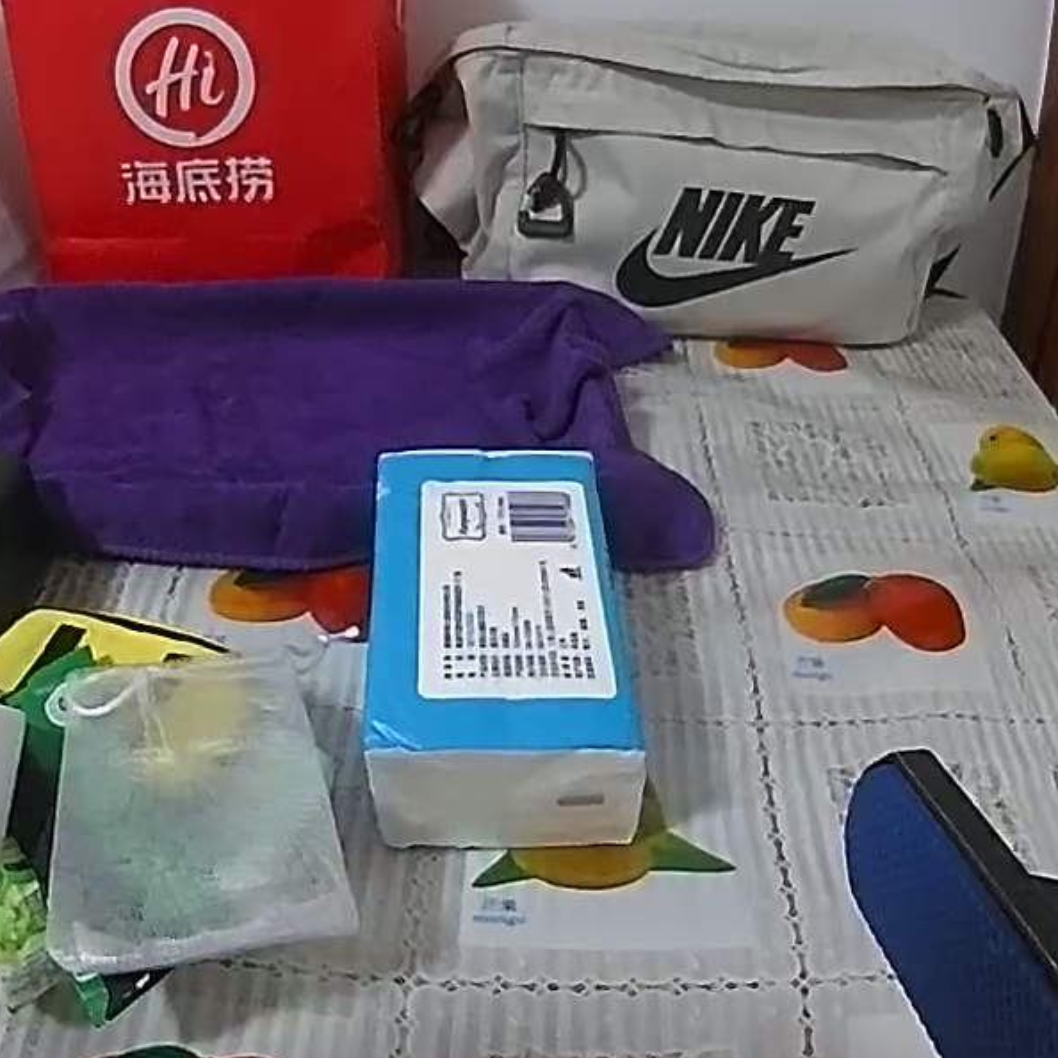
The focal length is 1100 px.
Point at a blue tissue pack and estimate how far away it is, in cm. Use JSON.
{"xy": [503, 732], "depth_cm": 33.1}
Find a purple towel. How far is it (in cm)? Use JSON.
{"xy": [216, 426], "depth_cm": 58.1}
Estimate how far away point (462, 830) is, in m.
0.352
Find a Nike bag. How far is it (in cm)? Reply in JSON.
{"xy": [711, 177], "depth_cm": 60.2}
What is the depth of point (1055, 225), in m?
0.710
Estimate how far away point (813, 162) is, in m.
0.599
